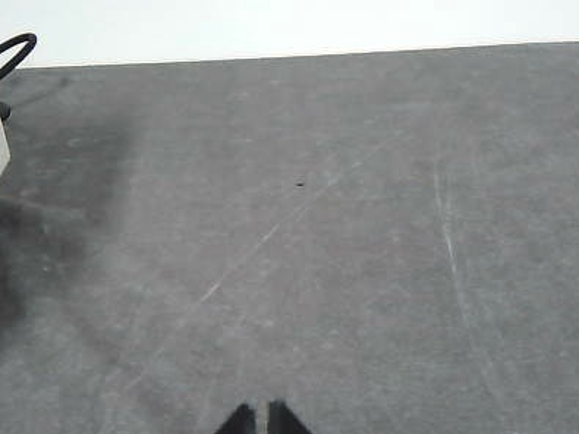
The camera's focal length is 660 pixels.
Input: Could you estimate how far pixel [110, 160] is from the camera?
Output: About 48.4 cm from the camera.
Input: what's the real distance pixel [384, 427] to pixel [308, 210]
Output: The distance is about 18.0 cm.
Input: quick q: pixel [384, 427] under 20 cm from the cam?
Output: No
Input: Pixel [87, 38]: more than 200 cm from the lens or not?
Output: No
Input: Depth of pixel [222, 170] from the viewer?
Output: It's roughly 47.1 cm from the lens.
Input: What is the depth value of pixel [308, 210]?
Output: Maybe 42.0 cm.
